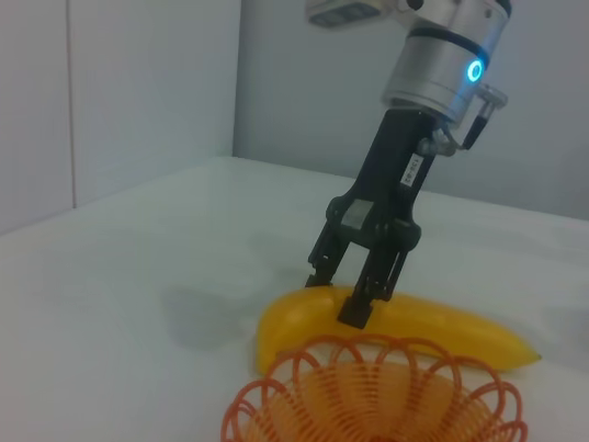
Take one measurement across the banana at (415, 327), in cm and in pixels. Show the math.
Physical span ~ 17.5 cm
Edges: (256, 331), (505, 326)
Span in the image = sqrt((505 - 256)**2 + (331 - 326)**2) = 249 px
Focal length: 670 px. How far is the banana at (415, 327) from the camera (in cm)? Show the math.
Depth = focal length * physical span / span in the image = 670 * 17.5 / 249 = 47.1 cm
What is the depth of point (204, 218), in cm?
74.0
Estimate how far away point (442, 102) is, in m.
0.445
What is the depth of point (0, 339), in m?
0.457
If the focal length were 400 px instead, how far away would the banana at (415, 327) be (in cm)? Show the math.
Depth = focal length * physical span / span in the image = 400 * 17.5 / 249 = 28.1 cm
